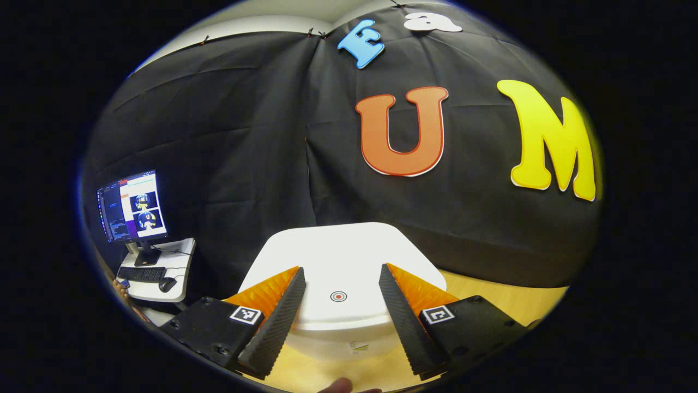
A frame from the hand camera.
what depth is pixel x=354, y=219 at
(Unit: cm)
around 64.9 centimetres
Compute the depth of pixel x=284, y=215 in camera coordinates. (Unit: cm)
around 71.3 centimetres
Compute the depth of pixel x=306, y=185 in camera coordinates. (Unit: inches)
around 28.6 inches
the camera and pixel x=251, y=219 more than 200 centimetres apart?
no
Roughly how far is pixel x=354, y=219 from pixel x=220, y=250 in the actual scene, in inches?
around 25.1 inches
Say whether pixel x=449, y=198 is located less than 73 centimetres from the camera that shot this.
yes
